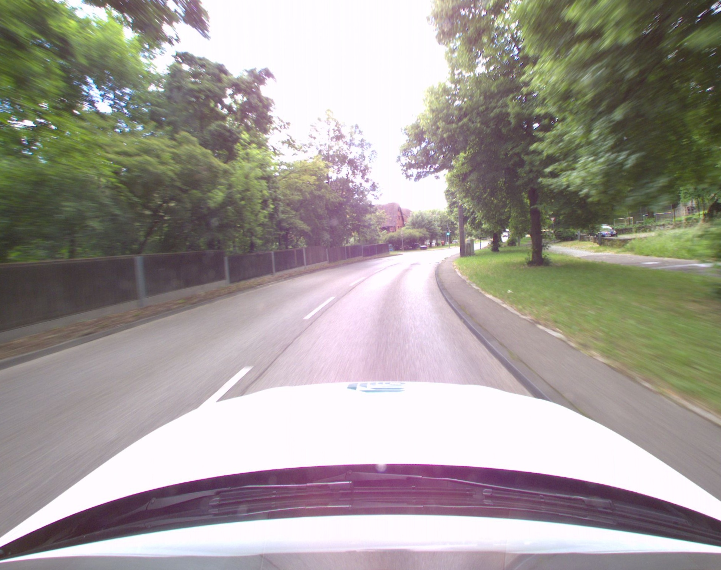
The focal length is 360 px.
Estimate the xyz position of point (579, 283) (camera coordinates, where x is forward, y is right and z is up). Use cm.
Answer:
(904, 560, 5)

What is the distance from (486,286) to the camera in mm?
10480

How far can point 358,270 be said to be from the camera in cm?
2109

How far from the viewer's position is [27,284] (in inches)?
228

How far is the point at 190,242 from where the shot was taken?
41.0ft

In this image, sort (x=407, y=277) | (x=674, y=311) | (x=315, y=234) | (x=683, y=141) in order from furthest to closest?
(x=315, y=234) > (x=407, y=277) > (x=683, y=141) > (x=674, y=311)

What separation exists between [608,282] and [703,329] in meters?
4.85

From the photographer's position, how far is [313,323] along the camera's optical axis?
723 centimetres

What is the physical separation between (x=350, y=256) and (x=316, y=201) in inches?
257

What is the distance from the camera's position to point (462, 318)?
7.25 m

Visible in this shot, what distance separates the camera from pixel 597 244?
27529 millimetres

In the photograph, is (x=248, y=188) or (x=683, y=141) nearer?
(x=683, y=141)

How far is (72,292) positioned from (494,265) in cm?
1486

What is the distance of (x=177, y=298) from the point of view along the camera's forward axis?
9.62m

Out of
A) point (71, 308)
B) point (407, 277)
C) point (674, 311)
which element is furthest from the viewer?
point (407, 277)

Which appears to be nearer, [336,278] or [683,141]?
[683,141]

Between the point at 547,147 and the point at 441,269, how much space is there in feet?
35.4

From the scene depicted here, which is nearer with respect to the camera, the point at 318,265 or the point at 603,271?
the point at 603,271

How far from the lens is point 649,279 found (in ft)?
29.1

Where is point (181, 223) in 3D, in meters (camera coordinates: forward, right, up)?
(12.50, -6.15, 2.12)

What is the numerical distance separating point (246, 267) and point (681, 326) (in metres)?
12.4

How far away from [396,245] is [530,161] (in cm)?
5320

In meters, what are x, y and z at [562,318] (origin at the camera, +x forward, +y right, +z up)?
(5.87, 3.31, -0.53)
